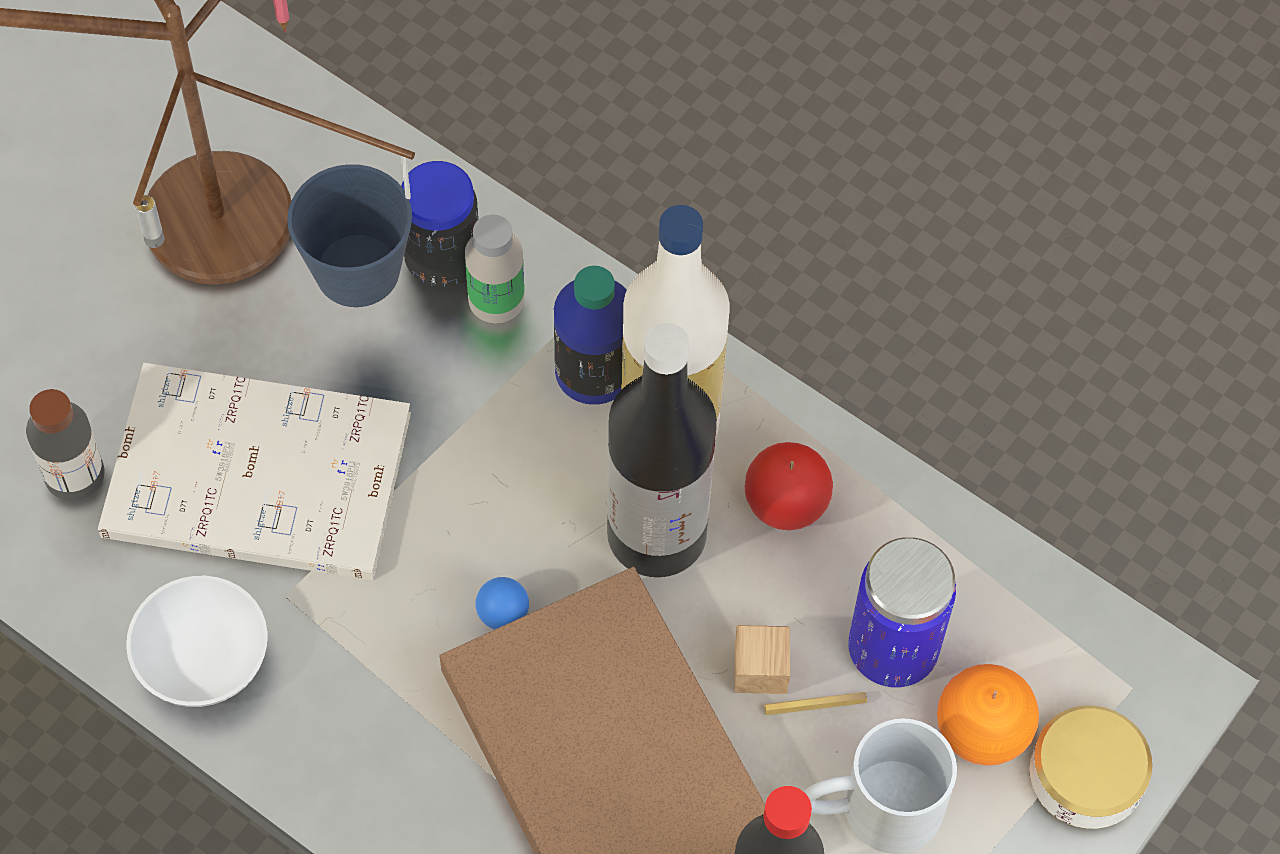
Depth to the ball at (501, 602), please. In feet, please. Round it. Reply in plain English. -> The ball at (501, 602) appears at a camera distance of 7 feet.
Let me know whether the cup at (351, 232) is farther from the camera than 11 feet. True or false? -> false
How far does the jar at (440, 222) lie from the point of view of this shot? In feet, please. Round it. Reply in plain English. -> Along the camera's viewing axis, the jar at (440, 222) is 7 feet out.
Distance of the point at (834, 21) from the lens? In feet, please. Round it. Reply in plain English. -> The distance between the lens and the point at (834, 21) is 11 feet.
How far does the point at (1002, 350) lie from the point of view of this shot? In feet, please. Round it. Reply in plain English. -> Seen from the camera, the point at (1002, 350) lies at a depth of 10 feet.
Between the point at (100, 99) and the point at (115, 20), what's closest to the camera? Reply in plain English. -> The point at (100, 99) and the point at (115, 20) differ in depth, and the closer of them is the point at (115, 20).
depth of the point at (212, 433)
In feet, please. Round it. Reply in plain English. -> In this image, the depth of the point at (212, 433) is roughly 7 feet.
